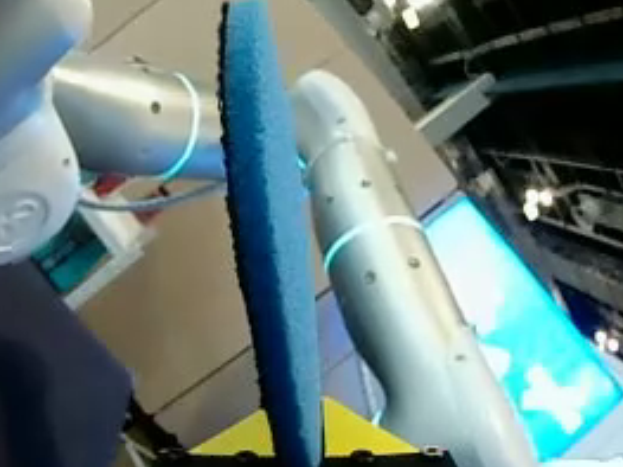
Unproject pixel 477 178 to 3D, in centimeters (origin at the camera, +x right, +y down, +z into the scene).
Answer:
(301.3, -97.1, 873.9)

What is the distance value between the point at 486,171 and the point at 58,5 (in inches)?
363.97

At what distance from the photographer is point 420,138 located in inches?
83.55

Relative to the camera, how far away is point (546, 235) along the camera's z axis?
836.2cm

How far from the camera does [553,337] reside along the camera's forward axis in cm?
171.3

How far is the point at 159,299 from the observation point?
2.139m

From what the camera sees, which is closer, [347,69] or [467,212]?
[467,212]

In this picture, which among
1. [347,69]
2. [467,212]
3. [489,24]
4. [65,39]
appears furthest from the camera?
[489,24]

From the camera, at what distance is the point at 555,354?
5.564 ft

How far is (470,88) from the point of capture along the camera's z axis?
709.8 cm

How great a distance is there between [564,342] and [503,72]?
5999 millimetres

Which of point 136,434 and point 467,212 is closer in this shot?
point 467,212

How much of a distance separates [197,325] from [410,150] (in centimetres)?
120.9

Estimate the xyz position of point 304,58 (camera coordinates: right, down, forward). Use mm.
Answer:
(-32, -778, 2137)

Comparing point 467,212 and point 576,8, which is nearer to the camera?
point 467,212

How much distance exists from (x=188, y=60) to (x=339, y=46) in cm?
69.1

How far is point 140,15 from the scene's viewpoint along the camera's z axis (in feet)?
6.915

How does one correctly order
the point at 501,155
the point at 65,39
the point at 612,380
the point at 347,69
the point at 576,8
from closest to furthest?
1. the point at 65,39
2. the point at 612,380
3. the point at 347,69
4. the point at 576,8
5. the point at 501,155

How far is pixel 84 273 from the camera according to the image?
173.6cm

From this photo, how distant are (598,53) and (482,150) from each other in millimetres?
3808

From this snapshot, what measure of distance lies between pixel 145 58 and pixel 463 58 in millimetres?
6758

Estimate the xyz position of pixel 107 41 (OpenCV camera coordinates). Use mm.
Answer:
(-963, -895, 2103)

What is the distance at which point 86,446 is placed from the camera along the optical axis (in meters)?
0.723
